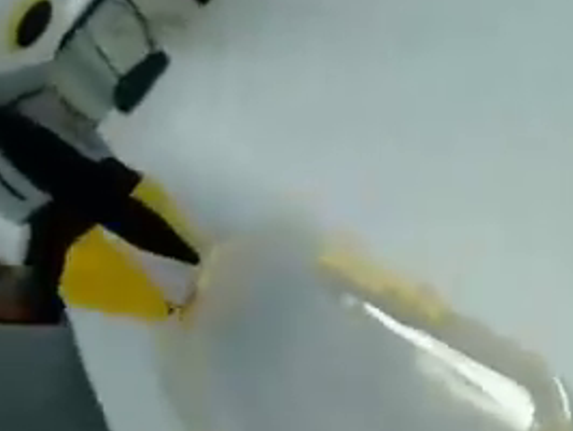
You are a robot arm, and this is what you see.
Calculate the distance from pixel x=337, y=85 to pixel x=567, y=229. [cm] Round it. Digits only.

22

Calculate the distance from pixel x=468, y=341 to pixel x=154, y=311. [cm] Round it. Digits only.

15

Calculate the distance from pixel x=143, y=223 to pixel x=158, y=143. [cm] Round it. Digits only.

30

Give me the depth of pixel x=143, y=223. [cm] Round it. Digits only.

22

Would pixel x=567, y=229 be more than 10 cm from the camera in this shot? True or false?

true

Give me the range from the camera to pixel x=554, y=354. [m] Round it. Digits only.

0.18

